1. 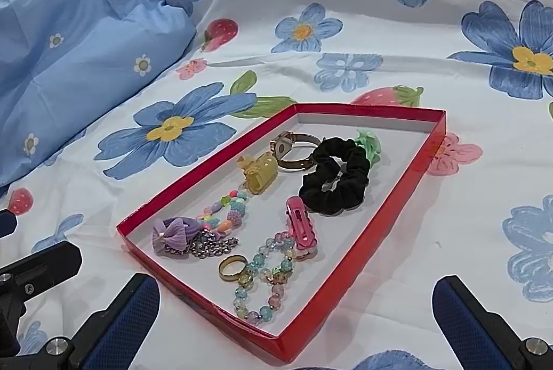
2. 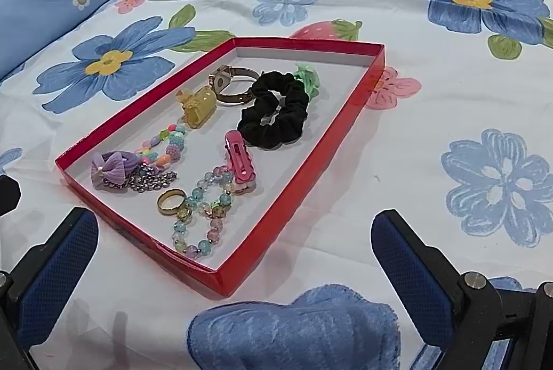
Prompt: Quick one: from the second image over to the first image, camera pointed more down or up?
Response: up

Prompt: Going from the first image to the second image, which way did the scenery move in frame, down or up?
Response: up

